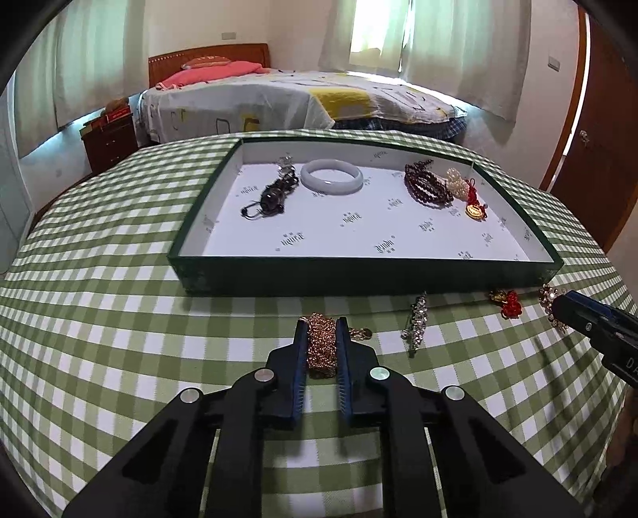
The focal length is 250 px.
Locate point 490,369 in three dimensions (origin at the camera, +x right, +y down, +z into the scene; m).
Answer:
(0.109, 0.067, 0.122)

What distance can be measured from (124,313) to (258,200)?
0.513 feet

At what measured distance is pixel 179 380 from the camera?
107mm

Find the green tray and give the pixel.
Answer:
(359, 275)

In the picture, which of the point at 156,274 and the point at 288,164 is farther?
the point at 288,164

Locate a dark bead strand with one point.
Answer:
(271, 195)

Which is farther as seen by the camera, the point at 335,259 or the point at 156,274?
the point at 156,274

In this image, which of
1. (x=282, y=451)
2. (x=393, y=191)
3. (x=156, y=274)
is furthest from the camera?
(x=393, y=191)

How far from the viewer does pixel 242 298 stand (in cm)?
14.9

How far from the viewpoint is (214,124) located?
720 mm

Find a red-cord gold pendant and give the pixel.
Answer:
[475,210]

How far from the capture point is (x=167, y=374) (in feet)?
0.352

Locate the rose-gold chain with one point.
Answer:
(321, 346)

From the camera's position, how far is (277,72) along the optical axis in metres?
1.796

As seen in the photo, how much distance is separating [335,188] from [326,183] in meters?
0.010

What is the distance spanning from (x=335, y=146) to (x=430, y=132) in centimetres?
102.7

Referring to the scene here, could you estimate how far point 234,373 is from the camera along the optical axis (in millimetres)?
115

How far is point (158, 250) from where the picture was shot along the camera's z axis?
0.171 meters

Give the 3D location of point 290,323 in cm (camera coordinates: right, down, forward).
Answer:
(-1.9, 3.3, 14.0)

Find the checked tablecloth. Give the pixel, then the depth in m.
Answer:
[120,319], 0.124 m

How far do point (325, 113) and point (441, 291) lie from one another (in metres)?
0.483

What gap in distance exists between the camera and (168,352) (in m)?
0.117
